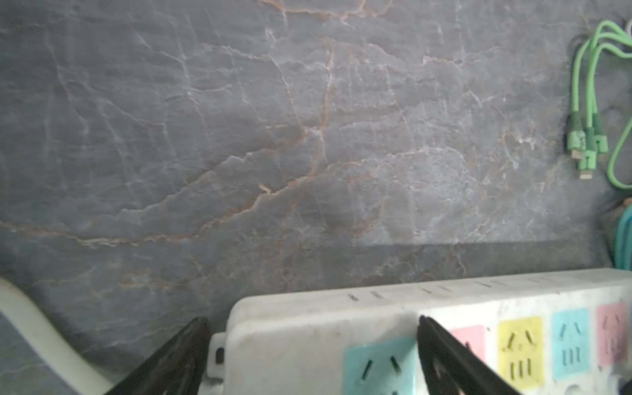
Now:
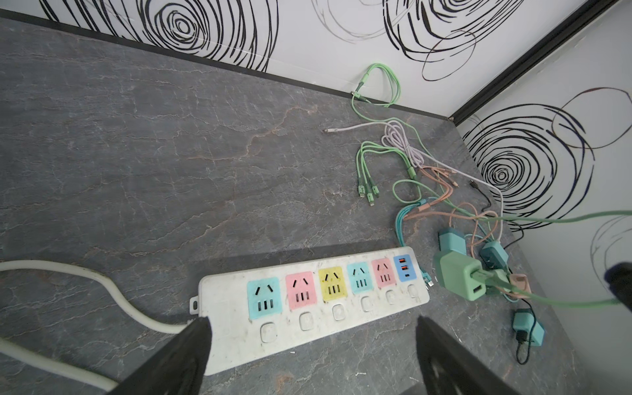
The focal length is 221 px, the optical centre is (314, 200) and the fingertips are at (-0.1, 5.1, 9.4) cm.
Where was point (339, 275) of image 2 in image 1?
[536, 337]
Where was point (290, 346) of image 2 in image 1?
out of view
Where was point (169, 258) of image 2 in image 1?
[172, 258]
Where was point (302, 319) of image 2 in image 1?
out of view
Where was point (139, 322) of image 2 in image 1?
out of view
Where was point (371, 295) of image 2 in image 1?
[583, 383]
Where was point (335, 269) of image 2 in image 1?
[529, 322]
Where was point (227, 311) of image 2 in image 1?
out of view
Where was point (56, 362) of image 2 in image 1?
out of view
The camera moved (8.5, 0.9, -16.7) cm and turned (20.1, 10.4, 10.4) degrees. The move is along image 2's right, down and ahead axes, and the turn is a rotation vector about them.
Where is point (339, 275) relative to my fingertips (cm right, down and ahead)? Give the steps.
In image 1: (536, 337)
Lens distortion: small
Corrected for the turn = (536, 337) rotated by (-20.1, -10.4, -10.4) degrees = (541, 386)
Parallax in x = 541 − 339 = 202 px
Pixels from centre = 541 − 314 = 227 px
Depth = (focal length × move right − pixels from centre × move ahead) / parallax = (221 × 8.5 − 227 × (-16.7)) / 202 = (1878.5 − (-3790.9)) / 202 = 5669.4 / 202 = 28.1 cm
Right of the camera ≈ 3.3 cm
Down from the camera ≈ 8.9 cm
Offset = (right, down, depth) − fingertips = (3.3, 8.9, 28.1) − (-0.1, 5.1, 9.4) = (3.4, 3.8, 18.7) cm
Would the fingertips close on that exact spot? no
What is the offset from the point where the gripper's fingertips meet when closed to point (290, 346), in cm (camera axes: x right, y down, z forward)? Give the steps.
In image 1: out of view, so can't triangulate
Depth ≈ 22.3 cm
Right of the camera ≈ -2.4 cm
Down from the camera ≈ 13.7 cm
Offset = (right, down, depth) − fingertips = (-2.4, 13.7, 22.3) − (-0.1, 5.1, 9.4) = (-2.3, 8.6, 12.9) cm
Would the fingertips close on that exact spot? no
